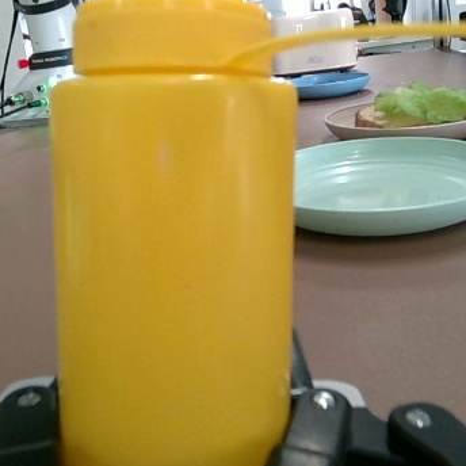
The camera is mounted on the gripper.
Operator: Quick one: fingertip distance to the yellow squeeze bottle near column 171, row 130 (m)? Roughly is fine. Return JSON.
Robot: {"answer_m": 0.10}
